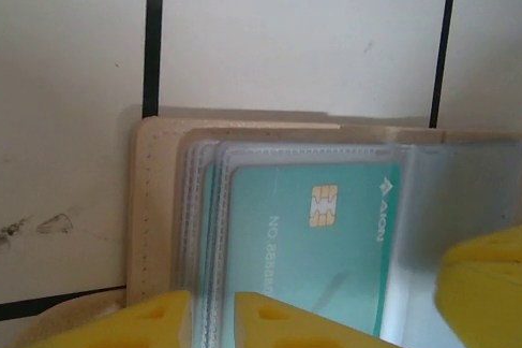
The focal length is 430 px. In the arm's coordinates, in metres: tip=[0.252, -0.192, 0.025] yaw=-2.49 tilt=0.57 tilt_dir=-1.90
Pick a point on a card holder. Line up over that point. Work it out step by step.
Card holder: pixel (150, 218)
Going straight down, the gripper lands at: (193, 292)
Gap right in the image ≈ -0.009 m
Gap up in the image ≈ 0.018 m
Image right, in the arm's axes = (cos(yaw), sin(yaw)) = (cos(-2.49), sin(-2.49)) = (-0.795, -0.606)
Image up, in the arm's axes = (-sin(yaw), cos(yaw)) = (0.606, -0.795)
Move = gap right × image right + gap up × image up = -0.009 × (-0.795, -0.606) + 0.018 × (0.606, -0.795) = (0.018, -0.009) m
New position = tip + move = (0.252, -0.192) + (0.018, -0.009) = (0.270, -0.201) m
Distance to move = √(0.018² + (-0.009)²) = 0.02012 m
Lined up to begin with (within 0.02 m)? 0.02012 ≥ 0.02, so no
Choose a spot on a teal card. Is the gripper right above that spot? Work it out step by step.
Teal card: pixel (316, 240)
Going straight down, the gripper lands at: (193, 292)
Gap right in the image ≈ 0.035 m
Gap up in the image ≈ 0.008 m
Image right, in the arm's axes = (cos(yaw), sin(yaw)) = (cos(-2.49), sin(-2.49)) = (-0.795, -0.606)
Image up, in the arm's axes = (-sin(yaw), cos(yaw)) = (0.606, -0.795)
Move = gap right × image right + gap up × image up = 0.035 × (-0.795, -0.606) + 0.008 × (0.606, -0.795) = (-0.023, -0.028) m
New position = tip + move = (0.252, -0.192) + (-0.023, -0.028) = (0.229, -0.220) m
Distance to move = √((-0.023)² + (-0.028)²) = 0.036 m
Lined up (within 0.02 m)? 0.036 ≥ 0.02, so no
